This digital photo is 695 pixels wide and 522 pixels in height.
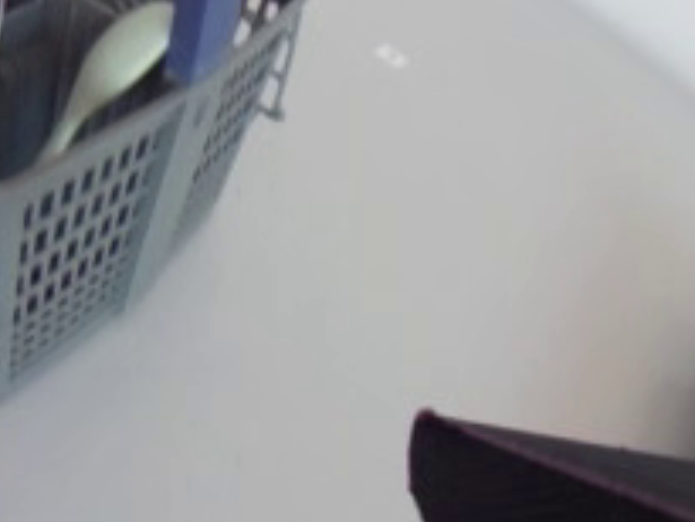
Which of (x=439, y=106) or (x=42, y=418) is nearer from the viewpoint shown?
(x=42, y=418)

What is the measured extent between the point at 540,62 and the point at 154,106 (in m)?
0.422

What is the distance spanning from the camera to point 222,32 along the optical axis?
191 millimetres

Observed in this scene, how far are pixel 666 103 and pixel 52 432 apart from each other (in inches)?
21.39

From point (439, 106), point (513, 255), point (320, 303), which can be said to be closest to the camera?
point (320, 303)

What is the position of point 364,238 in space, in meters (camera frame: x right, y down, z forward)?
(0.008, -0.010, 0.361)

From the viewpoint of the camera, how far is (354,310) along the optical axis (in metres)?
0.331

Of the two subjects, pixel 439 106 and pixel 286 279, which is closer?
pixel 286 279

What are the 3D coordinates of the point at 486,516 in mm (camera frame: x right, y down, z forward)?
(18, 31, 91)

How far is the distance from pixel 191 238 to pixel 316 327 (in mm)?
64

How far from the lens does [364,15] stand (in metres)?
0.494

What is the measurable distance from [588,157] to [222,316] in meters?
0.292

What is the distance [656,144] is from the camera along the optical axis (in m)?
0.541

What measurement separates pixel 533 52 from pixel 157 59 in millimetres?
422

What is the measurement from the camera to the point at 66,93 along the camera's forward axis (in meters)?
0.225

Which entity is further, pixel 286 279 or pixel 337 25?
pixel 337 25

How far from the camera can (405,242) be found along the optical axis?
36.9 centimetres

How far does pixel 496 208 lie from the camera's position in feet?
1.357

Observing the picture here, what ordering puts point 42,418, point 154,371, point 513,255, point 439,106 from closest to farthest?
1. point 42,418
2. point 154,371
3. point 513,255
4. point 439,106

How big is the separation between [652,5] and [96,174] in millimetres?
588

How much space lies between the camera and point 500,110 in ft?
1.576

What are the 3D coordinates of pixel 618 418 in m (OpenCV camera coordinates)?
(0.132, 0.075, 0.351)

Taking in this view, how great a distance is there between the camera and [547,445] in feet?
0.284
